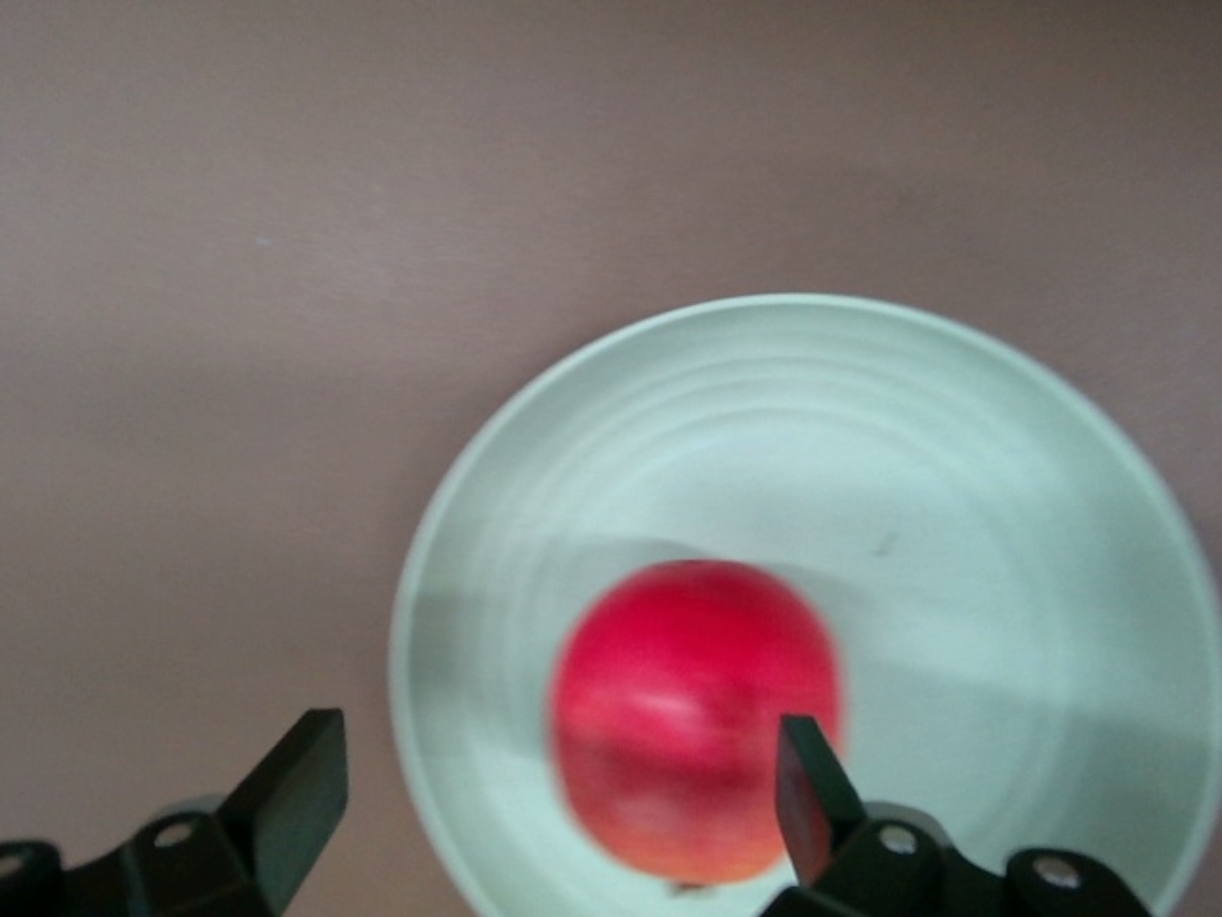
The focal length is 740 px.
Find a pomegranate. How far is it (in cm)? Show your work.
Position in the image: (680, 669)
Edge pixels: (618, 858), (764, 572)
Apparent span = √((764 − 618)² + (858 − 572)²) = 321 px
Real span ≈ 8.0 cm
Depth = focal length × real span ÷ apparent span = 740 × 8.0 ÷ 321 = 18.4 cm
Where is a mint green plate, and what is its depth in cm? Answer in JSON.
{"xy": [999, 562], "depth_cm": 21.2}
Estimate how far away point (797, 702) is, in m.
0.18
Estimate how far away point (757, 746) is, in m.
0.17
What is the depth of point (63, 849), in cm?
27.8
